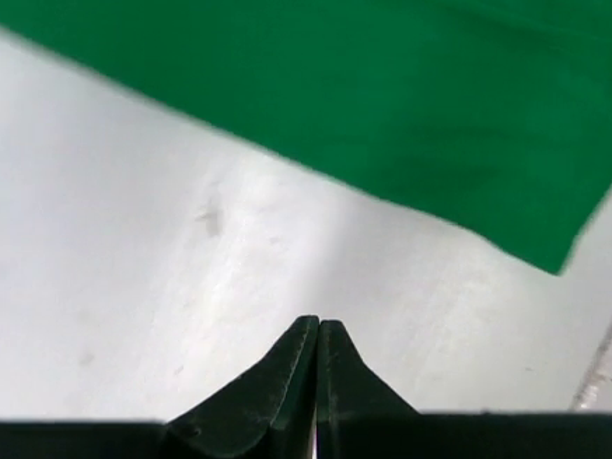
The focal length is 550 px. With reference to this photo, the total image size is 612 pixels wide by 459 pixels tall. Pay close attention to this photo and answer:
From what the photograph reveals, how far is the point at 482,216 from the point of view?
0.368 m

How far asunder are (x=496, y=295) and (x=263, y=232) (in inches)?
6.57

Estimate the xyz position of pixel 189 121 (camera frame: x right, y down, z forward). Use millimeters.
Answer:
(-76, -71, 373)

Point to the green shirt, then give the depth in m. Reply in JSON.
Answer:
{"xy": [362, 62], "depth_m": 0.364}

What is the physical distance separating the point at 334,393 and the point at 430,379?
306mm

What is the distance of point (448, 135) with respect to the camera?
1.198 ft

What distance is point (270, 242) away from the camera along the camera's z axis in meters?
0.375

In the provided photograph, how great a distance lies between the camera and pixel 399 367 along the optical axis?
1.235ft

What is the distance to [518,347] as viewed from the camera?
37.4cm

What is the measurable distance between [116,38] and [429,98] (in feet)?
0.678

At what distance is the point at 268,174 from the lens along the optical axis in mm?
373

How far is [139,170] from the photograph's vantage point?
375 mm

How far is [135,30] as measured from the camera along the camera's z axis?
1.205 feet

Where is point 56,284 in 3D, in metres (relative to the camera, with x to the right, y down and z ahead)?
(-0.169, 0.038, 0.379)

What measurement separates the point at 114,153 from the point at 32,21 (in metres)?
0.097
